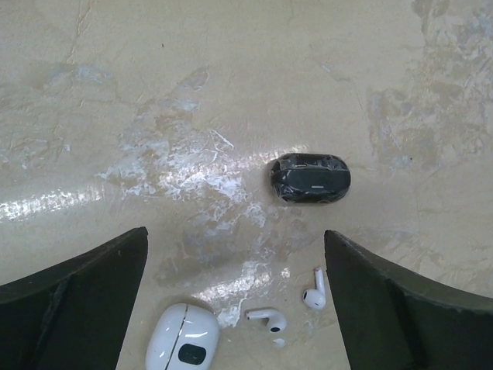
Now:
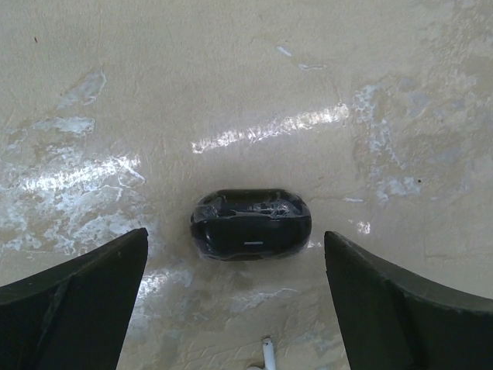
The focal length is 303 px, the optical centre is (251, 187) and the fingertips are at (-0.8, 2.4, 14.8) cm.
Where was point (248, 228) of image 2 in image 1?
[314, 176]
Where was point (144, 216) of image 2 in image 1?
[232, 173]
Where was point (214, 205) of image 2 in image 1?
[291, 160]
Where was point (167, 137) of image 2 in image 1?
[249, 118]
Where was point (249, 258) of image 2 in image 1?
[311, 200]
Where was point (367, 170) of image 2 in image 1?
[378, 149]
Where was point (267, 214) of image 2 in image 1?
[326, 167]
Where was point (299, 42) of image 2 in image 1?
[334, 63]
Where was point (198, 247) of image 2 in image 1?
[277, 192]
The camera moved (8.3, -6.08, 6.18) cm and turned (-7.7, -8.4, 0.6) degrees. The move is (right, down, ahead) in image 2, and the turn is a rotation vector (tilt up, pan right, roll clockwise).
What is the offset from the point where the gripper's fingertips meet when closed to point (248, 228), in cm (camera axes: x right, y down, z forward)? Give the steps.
In image 1: (314, 176)
Lens distortion: small
With the camera's turn undone = (314, 176) rotated by (7.7, 8.4, -0.6) degrees = (363, 132)
Shift in x = 363 - 248 = 115 px
Pixels from centre = 363 - 251 = 112 px
Depth = (focal length * move right - pixels from centre * move ahead) / shift = (303 * 8.3 - 112 * 6.18) / 115 = (2514.9 - 692.16) / 115 = 1822.74 / 115 = 15.8 cm
Right of the camera = (x - centre x) * depth / focal length = (248 - 251) * 15.8 / 303 = -0.2 cm
Down from the camera = (y - centre y) * depth / focal length = (228 - 187) * 15.8 / 303 = 2.1 cm
Offset = (right, down, depth) - fingertips = (-0.2, 2.1, 15.8) - (-0.8, 2.4, 14.8) = (0.6, -0.3, 1.0) cm
Between the fingers? maybe
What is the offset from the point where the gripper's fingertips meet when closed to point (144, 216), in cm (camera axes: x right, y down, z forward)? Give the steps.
In image 1: (232, 173)
Lens distortion: small
With the camera's turn undone = (232, 173) rotated by (7.7, 8.4, -0.6) degrees = (276, 132)
Shift in x = 276 - 144 = 132 px
Pixels from centre = 276 - 251 = 25 px
Depth = (focal length * move right - pixels from centre * move ahead) / shift = (303 * 8.3 - 25 * 6.18) / 132 = (2514.9 - 154.5) / 132 = 2360.4 / 132 = 17.9 cm
Right of the camera = (x - centre x) * depth / focal length = (144 - 251) * 17.9 / 303 = -6.3 cm
Down from the camera = (y - centre y) * depth / focal length = (216 - 187) * 17.9 / 303 = 1.7 cm
Offset = (right, down, depth) - fingertips = (-6.3, 1.7, 17.9) - (-0.8, 2.4, 14.8) = (-5.5, -0.7, 3.1) cm
Between the fingers? no
